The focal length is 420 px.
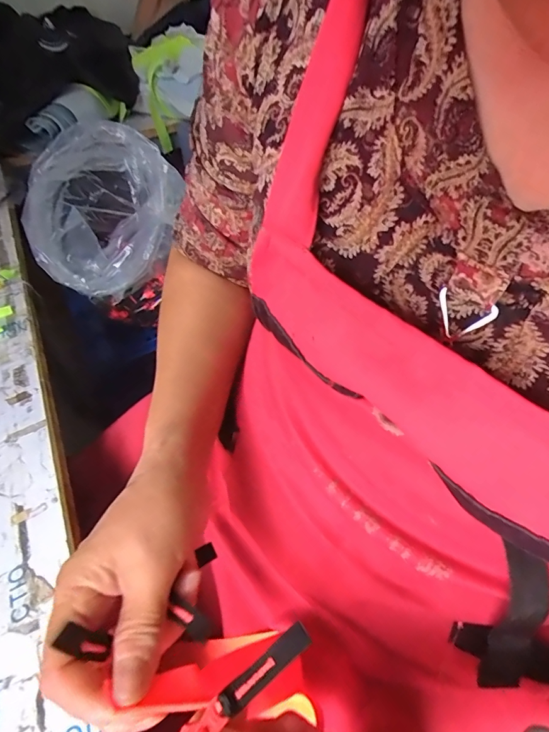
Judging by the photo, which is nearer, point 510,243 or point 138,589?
point 510,243

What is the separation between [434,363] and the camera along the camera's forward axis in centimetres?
16.5

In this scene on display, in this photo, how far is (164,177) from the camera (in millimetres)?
632

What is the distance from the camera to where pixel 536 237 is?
0.521ft

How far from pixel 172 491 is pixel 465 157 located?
21.5 cm

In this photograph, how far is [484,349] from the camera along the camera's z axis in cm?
18.1

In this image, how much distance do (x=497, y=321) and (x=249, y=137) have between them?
168 mm

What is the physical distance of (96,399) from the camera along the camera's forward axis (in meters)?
0.756

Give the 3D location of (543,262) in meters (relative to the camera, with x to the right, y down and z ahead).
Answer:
(0.103, -0.040, 0.160)

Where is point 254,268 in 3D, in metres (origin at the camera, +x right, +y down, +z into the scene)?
(-0.011, -0.054, 0.231)

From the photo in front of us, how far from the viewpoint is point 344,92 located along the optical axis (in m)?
0.176

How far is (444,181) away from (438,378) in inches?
3.23

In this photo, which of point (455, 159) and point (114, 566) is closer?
point (455, 159)

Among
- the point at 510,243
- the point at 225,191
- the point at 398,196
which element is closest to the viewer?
the point at 510,243

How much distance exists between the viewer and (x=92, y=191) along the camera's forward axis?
0.721 metres

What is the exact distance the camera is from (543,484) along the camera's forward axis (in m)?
0.158

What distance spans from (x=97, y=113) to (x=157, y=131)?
174 mm

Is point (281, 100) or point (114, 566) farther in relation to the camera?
point (114, 566)

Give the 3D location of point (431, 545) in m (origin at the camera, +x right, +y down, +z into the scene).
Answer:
(0.090, 0.103, 0.239)

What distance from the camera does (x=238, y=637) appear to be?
335 mm

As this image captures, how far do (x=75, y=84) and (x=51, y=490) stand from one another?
1.119 m

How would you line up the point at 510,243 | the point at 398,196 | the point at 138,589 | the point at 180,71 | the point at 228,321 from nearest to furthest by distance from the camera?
the point at 510,243 < the point at 398,196 < the point at 138,589 < the point at 228,321 < the point at 180,71
